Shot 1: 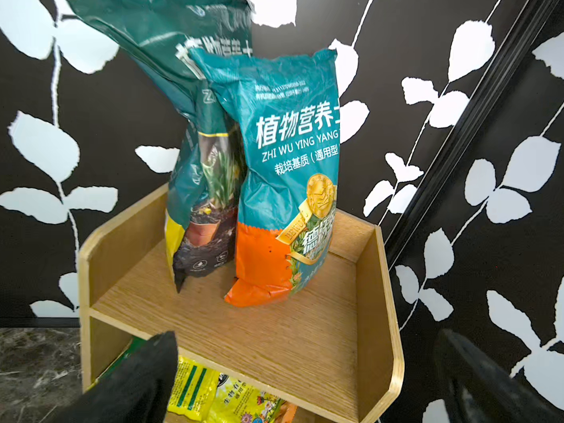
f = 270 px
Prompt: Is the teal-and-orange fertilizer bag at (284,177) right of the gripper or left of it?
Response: Easy: left.

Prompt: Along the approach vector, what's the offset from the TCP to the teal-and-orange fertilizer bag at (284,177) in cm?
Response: Close to 21 cm.

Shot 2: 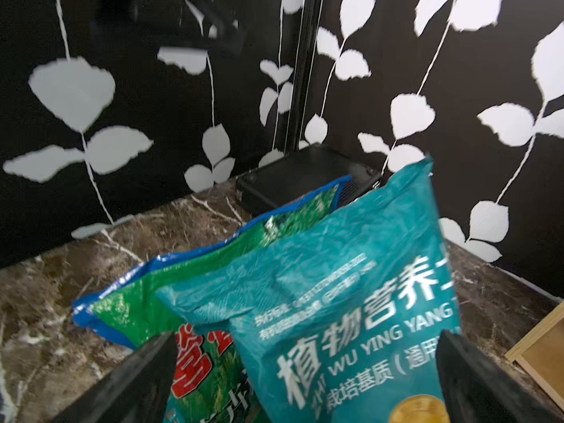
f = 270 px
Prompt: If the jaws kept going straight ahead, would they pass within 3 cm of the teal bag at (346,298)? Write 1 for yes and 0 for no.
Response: 0

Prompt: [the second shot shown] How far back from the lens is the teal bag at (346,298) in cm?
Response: Maybe 15 cm.

